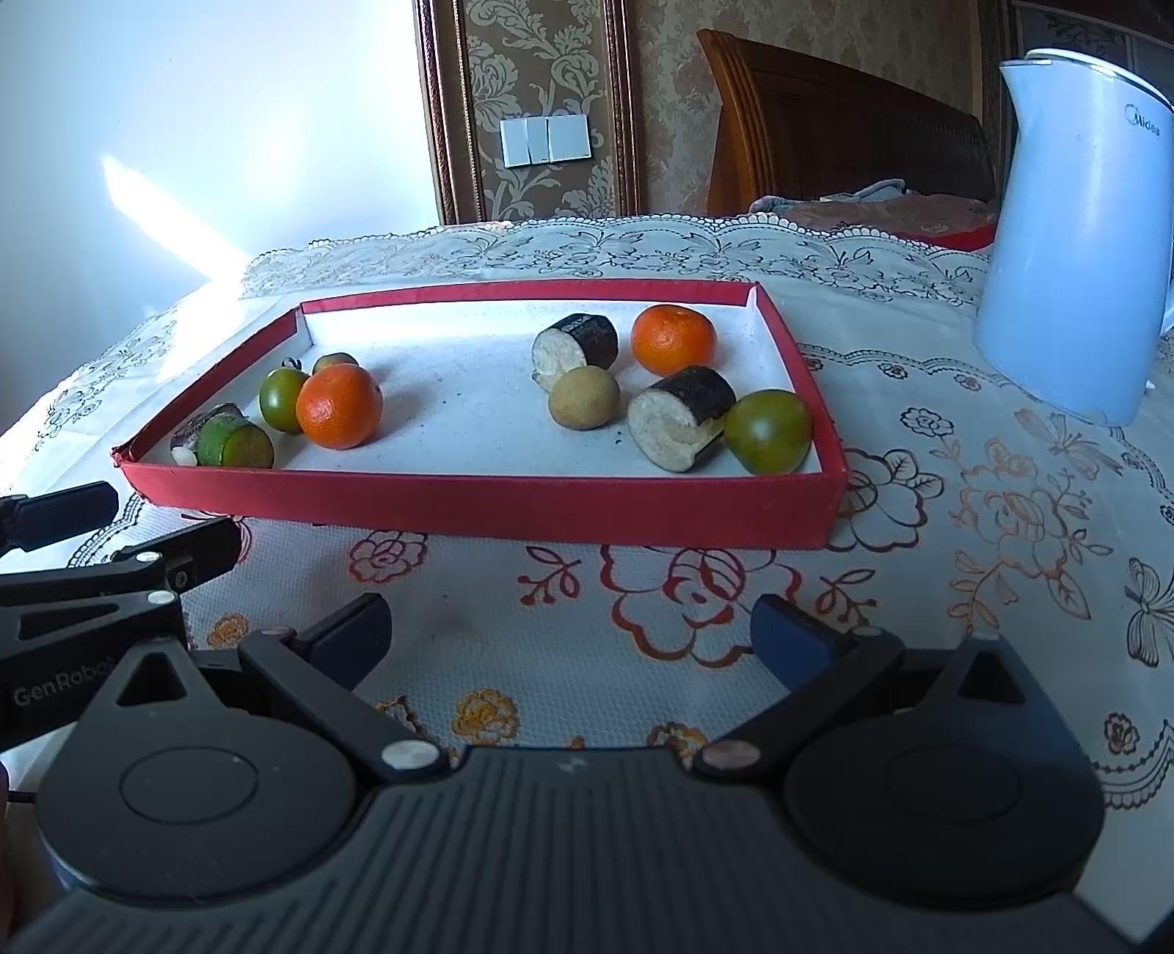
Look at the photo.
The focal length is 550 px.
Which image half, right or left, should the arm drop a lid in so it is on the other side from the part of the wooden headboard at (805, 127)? Left.
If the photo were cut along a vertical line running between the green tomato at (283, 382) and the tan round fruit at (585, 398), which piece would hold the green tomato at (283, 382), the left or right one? Left.
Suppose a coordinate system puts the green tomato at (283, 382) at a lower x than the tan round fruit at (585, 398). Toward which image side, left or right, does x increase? Right.
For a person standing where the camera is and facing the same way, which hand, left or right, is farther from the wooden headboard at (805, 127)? Left.
